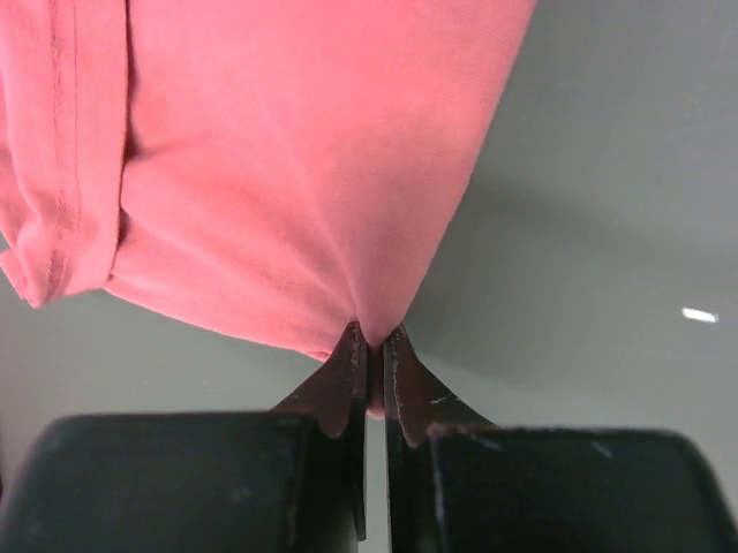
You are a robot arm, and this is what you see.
Could you work out the distance between the spot at (655, 228) and the spot at (637, 45) (inches)? A rough figure will do. Don't use digits.
two inches
How far away does the spot at (590, 61) sit from the point where this was shot (inches)? A rough figure will do. Don't use digits.
four inches
Estimate the distance between the camera and the spot at (655, 228). Report lengths in inches. A rough figure will do. Don't use digits.
five inches
Straight-line distance, the spot at (427, 440) to the spot at (552, 62) (inches)? A rough figure will do. Don't use digits.
four inches
